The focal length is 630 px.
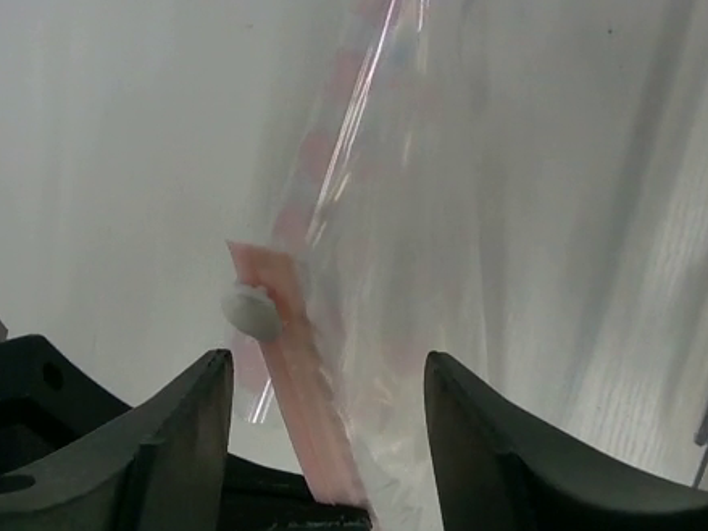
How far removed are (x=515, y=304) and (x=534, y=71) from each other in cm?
10.9

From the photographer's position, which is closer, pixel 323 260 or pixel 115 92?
pixel 323 260

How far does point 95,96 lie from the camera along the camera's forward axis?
403 millimetres

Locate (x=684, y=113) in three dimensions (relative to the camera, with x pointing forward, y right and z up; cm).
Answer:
(27.2, 14.0, 6.4)

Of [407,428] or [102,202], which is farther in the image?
[102,202]

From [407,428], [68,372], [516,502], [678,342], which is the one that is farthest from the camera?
[407,428]

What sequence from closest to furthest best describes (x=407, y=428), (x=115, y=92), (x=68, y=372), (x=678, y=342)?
1. (x=68, y=372)
2. (x=678, y=342)
3. (x=407, y=428)
4. (x=115, y=92)

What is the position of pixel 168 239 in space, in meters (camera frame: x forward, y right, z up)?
(0.393, -0.117, 0.016)

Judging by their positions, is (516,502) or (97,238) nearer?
(516,502)

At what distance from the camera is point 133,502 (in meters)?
0.076

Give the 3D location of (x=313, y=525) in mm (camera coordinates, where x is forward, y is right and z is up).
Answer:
(185, -12, -77)

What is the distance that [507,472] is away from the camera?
0.268ft

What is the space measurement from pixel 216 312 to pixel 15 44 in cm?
23.8

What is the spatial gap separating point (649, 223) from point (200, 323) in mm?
257

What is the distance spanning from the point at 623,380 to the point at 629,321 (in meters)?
0.028

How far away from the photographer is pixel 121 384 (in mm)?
426

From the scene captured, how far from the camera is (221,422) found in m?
0.133

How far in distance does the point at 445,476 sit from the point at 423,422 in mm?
220

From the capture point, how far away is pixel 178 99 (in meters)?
0.377

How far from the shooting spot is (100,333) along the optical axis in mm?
428

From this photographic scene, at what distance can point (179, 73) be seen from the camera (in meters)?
0.374

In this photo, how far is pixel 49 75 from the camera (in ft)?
1.373

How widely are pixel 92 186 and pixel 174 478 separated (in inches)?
14.22
